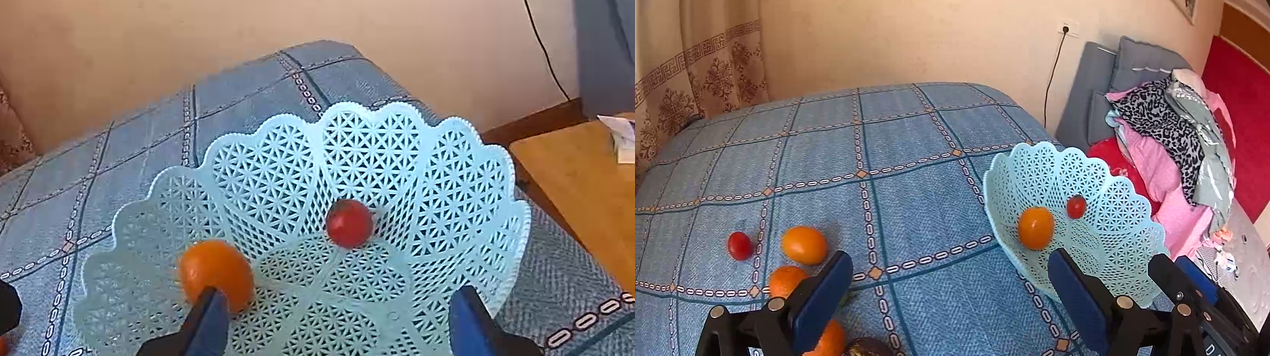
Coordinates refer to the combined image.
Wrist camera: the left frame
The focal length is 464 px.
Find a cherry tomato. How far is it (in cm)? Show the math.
Pixel: (350, 223)
Endpoints: (327, 214), (372, 235)
Size in pixels = √((372 - 327)² + (235 - 214)²) = 50 px
Real size ≈ 2.8 cm
Depth = focal length × real size / size in pixels = 464 × 2.8 / 50 = 26.0 cm
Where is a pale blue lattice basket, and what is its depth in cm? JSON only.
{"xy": [362, 154], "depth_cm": 28.5}
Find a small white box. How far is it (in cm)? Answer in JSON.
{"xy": [633, 139], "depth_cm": 85.5}
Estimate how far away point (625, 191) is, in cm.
80.9
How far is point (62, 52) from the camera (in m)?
1.03
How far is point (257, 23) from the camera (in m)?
1.13
